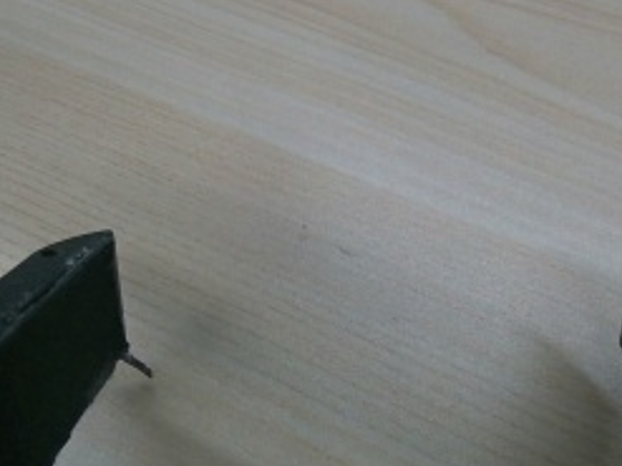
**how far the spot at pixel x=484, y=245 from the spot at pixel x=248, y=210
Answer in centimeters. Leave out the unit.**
5.2

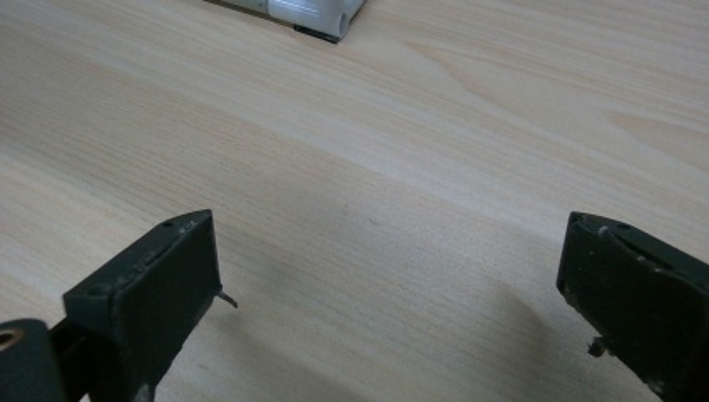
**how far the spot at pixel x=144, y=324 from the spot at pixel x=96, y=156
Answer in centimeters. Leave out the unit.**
9.8

